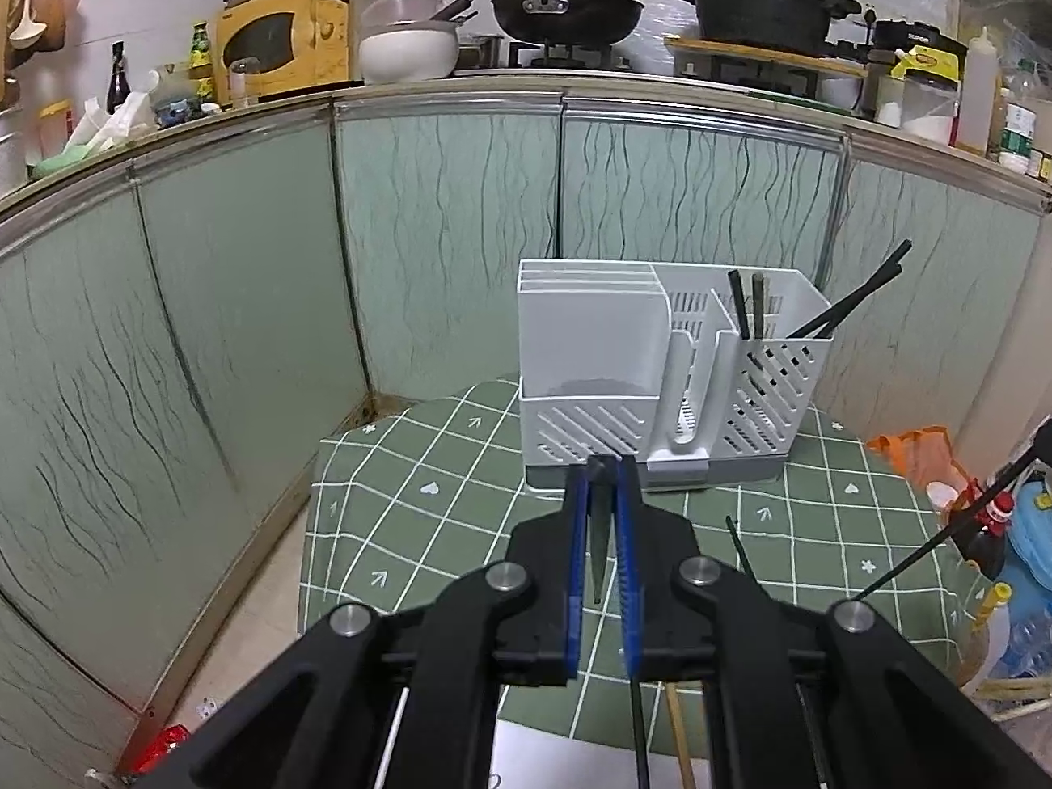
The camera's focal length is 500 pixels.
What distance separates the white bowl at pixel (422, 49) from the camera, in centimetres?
69.5 centimetres
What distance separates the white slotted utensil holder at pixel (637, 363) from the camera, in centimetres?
36.5 centimetres
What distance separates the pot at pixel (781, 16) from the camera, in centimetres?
73.2 centimetres
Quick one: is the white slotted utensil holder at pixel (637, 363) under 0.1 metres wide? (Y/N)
N
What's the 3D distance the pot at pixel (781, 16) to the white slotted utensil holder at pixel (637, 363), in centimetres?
81.8 centimetres
